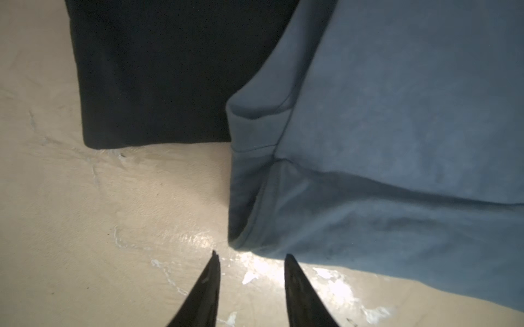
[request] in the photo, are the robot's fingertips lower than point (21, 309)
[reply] no
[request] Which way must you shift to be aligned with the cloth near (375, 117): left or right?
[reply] right
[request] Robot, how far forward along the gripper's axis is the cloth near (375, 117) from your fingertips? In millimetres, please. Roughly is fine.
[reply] 39
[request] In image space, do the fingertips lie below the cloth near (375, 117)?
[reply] yes
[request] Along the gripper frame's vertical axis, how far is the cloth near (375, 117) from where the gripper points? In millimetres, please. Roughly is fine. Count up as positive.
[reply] +61
